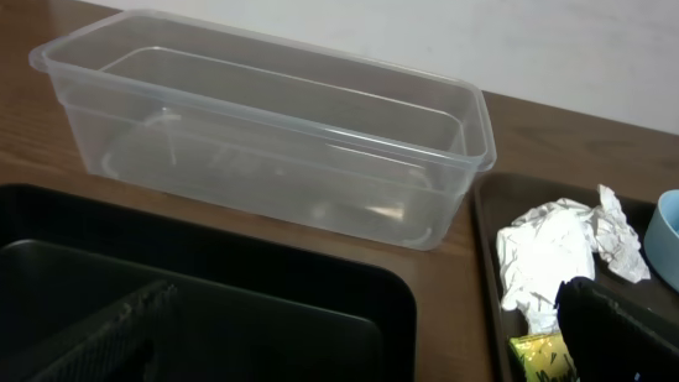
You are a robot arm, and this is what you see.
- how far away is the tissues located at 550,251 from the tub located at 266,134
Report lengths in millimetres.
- Approx. 220 mm.
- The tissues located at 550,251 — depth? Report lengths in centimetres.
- Approx. 29.5 cm.
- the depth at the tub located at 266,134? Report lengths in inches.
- Approx. 10.3 in.
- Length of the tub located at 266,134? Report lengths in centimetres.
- Approx. 28.4 cm.
